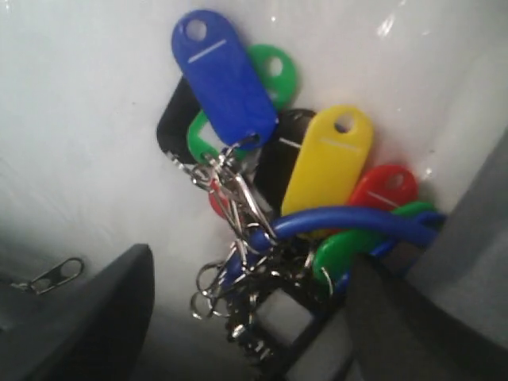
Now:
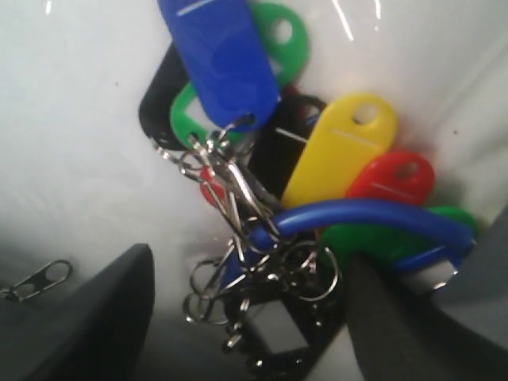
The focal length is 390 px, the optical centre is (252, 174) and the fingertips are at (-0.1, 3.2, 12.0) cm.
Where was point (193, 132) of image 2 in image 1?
[206, 151]
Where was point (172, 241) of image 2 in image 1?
[182, 247]
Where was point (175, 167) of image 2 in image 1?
[187, 177]
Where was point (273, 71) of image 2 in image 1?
[269, 98]
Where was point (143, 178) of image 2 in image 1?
[159, 188]
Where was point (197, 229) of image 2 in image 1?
[204, 236]
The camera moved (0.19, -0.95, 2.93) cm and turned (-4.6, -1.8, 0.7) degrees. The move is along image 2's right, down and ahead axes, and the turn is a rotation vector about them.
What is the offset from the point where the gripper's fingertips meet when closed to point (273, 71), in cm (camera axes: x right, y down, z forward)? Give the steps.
Match in image 1: (269, 98)
Lens distortion: small
Without the rotation = (269, 98) rotated by (4.6, 1.8, -0.7) degrees = (281, 64)
Parallax in x = 281 - 273 = 8 px, too small to triangulate
Depth: about 10.8 cm
Right of the camera = (x - centre x) * depth / focal length = (273 - 252) * 10.8 / 390 = 0.6 cm
Down from the camera = (y - centre y) * depth / focal length = (71 - 174) * 10.8 / 390 = -2.9 cm
Offset = (right, down, depth) - fingertips = (0.6, -2.9, 10.8) - (-0.1, 3.2, 12.0) = (0.7, -6.1, -1.2) cm
Between the fingers? no
